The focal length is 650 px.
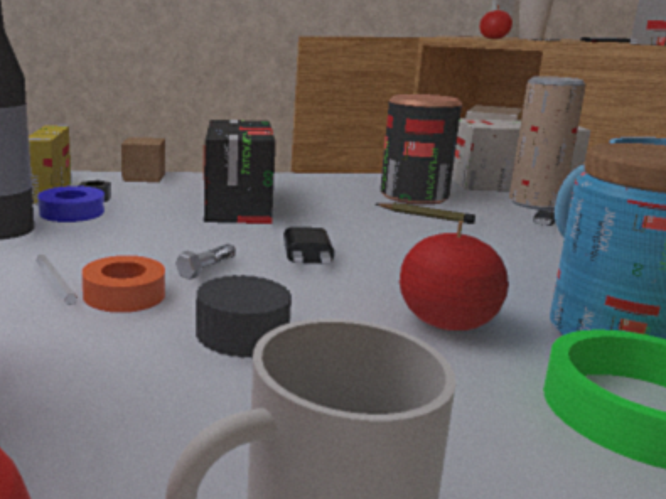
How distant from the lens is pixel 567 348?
1.246 ft

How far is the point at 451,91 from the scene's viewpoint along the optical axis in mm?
1638

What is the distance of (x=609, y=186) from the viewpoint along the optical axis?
403mm

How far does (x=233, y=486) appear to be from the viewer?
275mm

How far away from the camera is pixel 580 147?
80.2 cm

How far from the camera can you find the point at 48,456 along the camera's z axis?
10.80 inches

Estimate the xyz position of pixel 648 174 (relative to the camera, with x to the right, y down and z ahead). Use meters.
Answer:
(0.163, -0.041, 0.387)

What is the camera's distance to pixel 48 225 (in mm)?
565

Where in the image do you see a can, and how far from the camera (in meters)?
(420, 149), 0.702 meters

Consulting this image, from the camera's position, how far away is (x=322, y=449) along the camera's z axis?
206 millimetres
